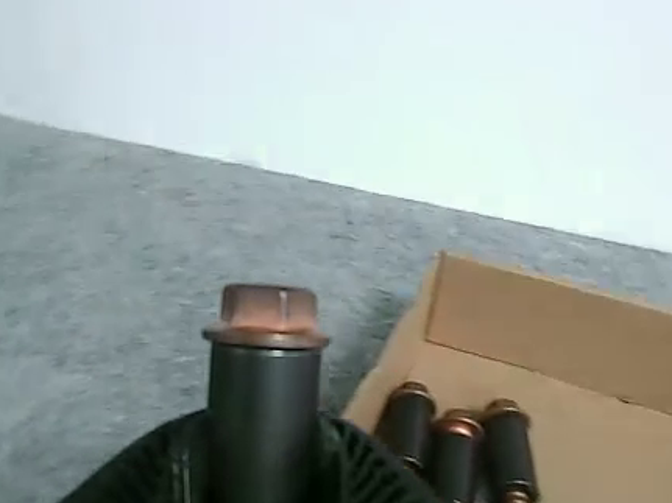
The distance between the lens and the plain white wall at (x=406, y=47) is 432 mm.
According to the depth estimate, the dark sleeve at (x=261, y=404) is 113 mm from the camera.
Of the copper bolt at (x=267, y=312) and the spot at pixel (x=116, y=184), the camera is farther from the spot at pixel (x=116, y=184).
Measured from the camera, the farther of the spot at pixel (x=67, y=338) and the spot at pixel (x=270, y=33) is the spot at pixel (x=270, y=33).
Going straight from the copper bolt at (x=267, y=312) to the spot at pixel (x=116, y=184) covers 365 mm.
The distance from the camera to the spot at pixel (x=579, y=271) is 415 mm.
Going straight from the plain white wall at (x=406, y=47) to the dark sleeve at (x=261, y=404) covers 356 mm.
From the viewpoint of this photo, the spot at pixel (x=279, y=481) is 113 mm away.
